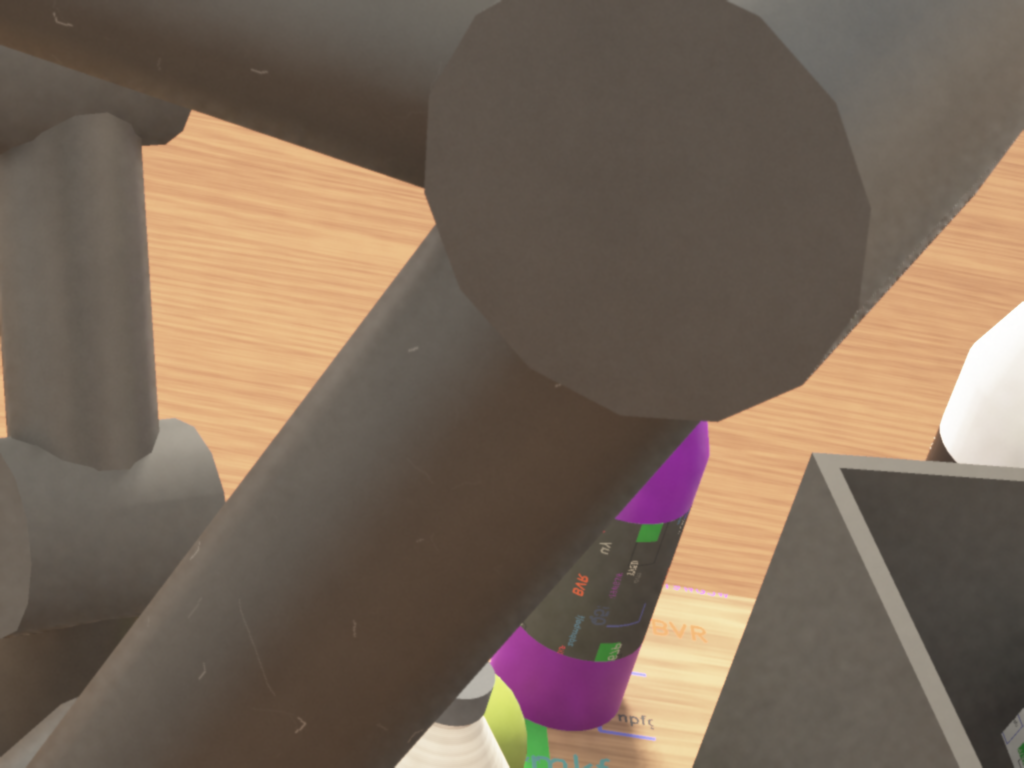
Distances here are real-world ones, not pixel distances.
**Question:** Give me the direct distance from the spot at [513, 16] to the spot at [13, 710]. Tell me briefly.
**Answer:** Somewhere around 1.9 feet.

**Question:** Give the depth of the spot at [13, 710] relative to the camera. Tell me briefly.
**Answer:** About 3.8 feet from the camera.

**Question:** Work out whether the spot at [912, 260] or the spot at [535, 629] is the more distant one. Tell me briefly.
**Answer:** The spot at [535, 629] is farther.

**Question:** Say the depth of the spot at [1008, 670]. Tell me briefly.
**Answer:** That's 4.1 feet.

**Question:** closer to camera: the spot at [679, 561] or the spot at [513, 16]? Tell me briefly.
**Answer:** The spot at [513, 16], it seems.

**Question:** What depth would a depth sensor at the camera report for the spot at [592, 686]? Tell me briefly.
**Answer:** 4.3 feet from the camera.

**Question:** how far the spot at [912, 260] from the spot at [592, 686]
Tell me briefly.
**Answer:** Close to 2.1 feet.

